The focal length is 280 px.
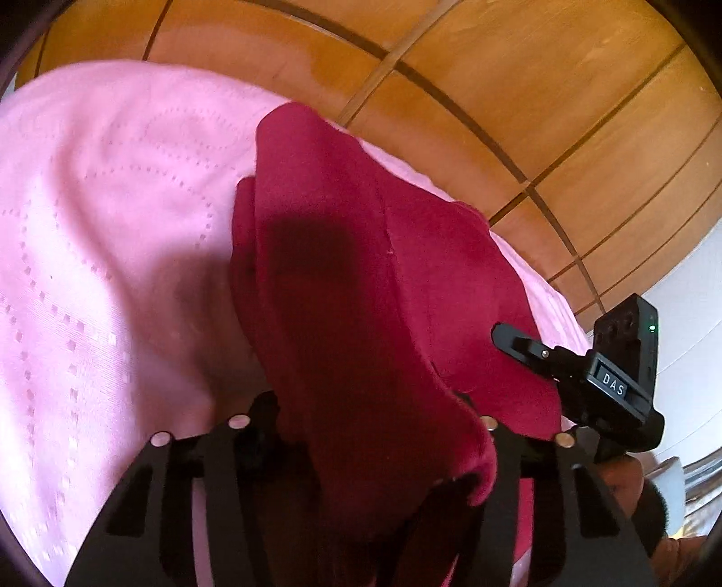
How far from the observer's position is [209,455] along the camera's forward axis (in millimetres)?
60

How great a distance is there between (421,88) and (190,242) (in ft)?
1.417

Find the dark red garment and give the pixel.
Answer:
[343, 280]

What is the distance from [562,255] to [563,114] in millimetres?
449

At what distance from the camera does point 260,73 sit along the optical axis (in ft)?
1.003

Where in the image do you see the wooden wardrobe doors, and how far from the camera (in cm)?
(519, 90), 32.3 cm

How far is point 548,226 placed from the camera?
58.0 cm

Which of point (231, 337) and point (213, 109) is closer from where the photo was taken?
point (231, 337)

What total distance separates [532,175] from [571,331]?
0.468m

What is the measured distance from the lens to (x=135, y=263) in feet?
0.319

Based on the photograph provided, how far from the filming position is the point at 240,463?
0.202ft

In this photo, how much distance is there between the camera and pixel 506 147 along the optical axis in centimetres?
42.7

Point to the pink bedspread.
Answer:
[104, 253]

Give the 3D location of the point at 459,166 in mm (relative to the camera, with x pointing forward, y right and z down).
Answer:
(472, 193, -261)

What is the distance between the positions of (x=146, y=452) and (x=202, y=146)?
0.206 m

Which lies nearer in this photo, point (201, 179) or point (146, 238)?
point (146, 238)

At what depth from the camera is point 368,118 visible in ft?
1.294

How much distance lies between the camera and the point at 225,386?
102 mm

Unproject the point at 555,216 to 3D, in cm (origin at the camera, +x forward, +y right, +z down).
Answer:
(55.4, 49.5, -21.4)

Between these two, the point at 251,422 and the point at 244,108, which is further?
the point at 244,108
